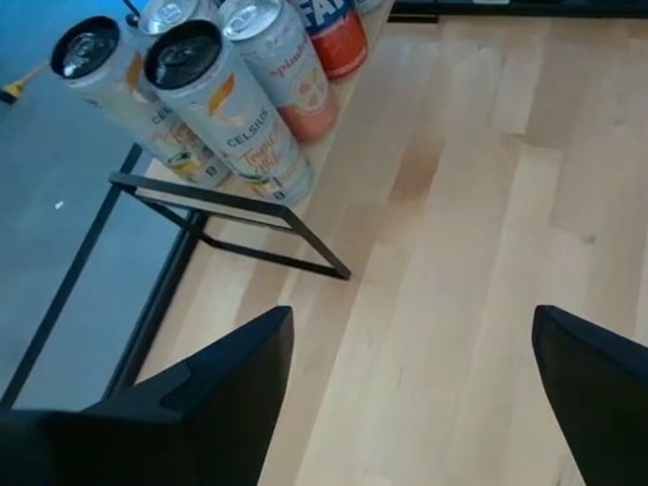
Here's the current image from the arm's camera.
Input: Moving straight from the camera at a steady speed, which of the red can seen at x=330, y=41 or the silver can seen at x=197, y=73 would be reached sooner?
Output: the silver can
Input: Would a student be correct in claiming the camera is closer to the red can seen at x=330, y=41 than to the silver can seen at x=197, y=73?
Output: no
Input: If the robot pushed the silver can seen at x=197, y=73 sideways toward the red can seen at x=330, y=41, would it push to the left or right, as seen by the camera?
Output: right
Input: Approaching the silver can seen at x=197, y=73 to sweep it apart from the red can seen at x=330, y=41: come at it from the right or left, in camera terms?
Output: right
